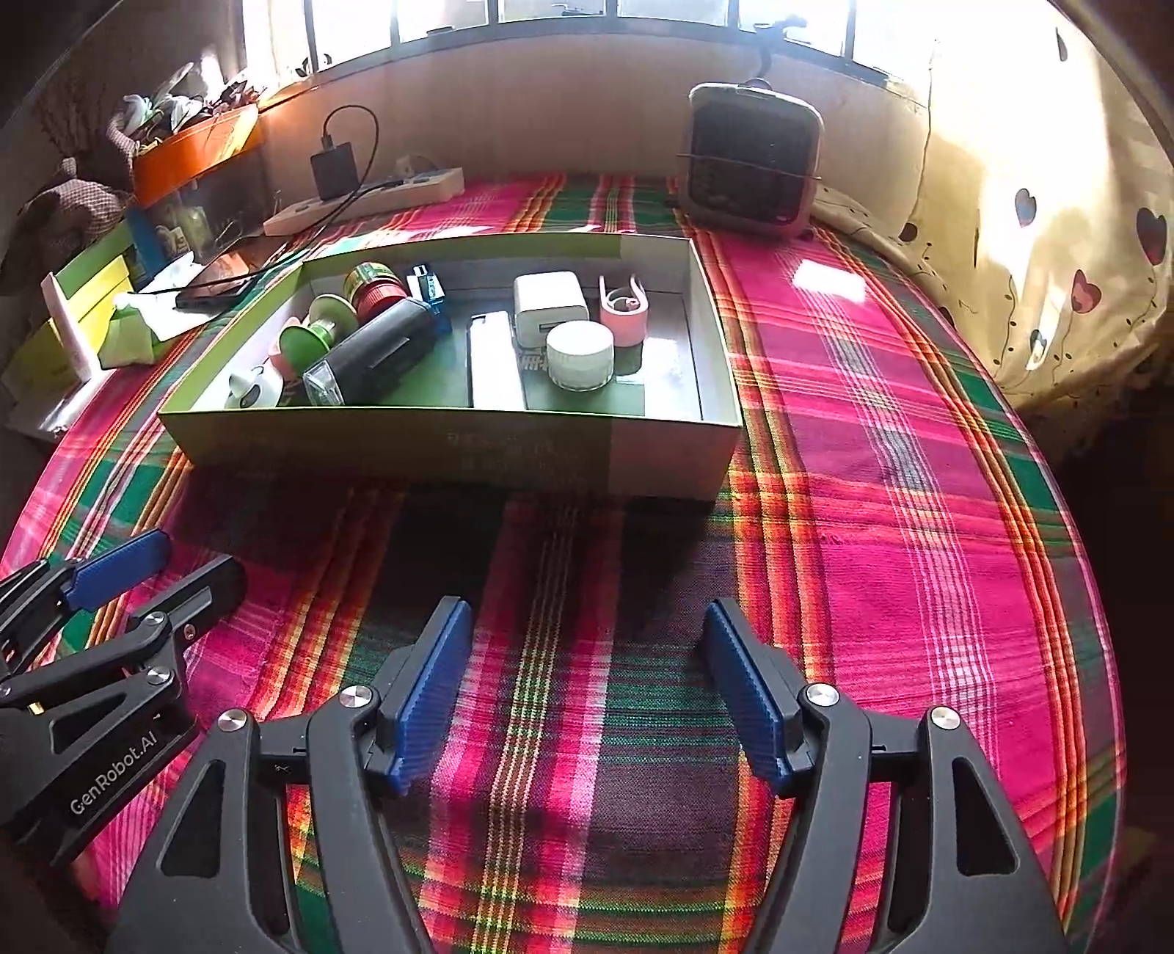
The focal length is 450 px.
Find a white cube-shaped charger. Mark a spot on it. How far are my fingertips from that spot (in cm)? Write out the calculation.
Where the fingertips would meet: at (587, 616), depth ≈ 12.9 cm
White cube-shaped charger: at (548, 299), depth ≈ 18.9 cm
Ahead = object depth - fingertip depth = 18.9 - 12.9 = 6.0 cm
Right of the fingertips ≈ -1.7 cm
Down from the fingertips ≈ -12.3 cm
Total distance = √(ahead² + right² + down²) = √(6.0² + (-1.7)² + (-12.3)²) = 13.8 cm
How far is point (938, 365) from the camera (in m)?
0.210
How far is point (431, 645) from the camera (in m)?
0.089
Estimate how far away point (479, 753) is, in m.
0.100
